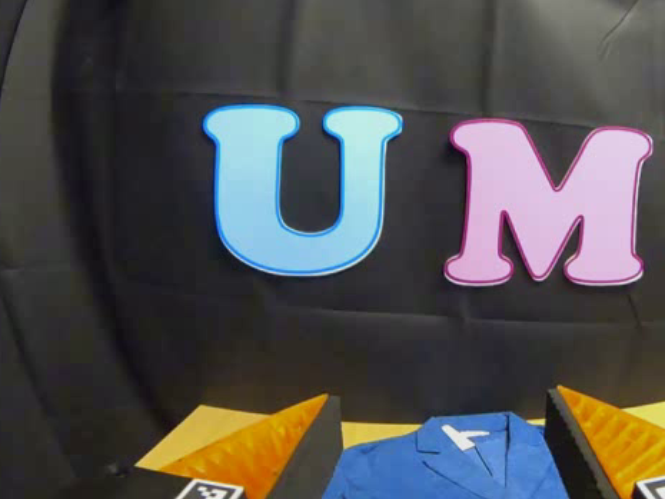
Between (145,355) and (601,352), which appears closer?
(601,352)

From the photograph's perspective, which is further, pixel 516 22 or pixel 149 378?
pixel 149 378

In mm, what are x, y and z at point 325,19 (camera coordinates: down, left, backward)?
(-473, 33, -744)

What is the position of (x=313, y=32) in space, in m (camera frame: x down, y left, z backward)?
(-0.442, 0.052, -0.748)

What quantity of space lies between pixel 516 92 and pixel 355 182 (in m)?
0.338

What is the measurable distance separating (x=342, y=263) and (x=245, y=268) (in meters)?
0.178

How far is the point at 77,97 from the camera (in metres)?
0.788

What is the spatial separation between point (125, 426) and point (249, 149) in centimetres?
73.0

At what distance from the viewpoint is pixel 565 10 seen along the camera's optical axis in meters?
0.674

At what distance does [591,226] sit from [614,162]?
142 mm

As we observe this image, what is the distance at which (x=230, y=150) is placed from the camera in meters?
0.781

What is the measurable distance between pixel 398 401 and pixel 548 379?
0.936ft

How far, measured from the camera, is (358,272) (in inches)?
30.98

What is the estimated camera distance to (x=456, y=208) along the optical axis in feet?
2.444

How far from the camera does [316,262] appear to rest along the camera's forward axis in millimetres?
779

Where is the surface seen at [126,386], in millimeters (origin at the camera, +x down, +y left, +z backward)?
(340, 458, -885)

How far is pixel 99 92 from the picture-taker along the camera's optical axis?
2.632ft

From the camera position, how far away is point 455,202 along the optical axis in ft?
2.441

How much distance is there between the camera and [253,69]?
2.523 feet

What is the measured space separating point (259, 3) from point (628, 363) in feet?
3.521
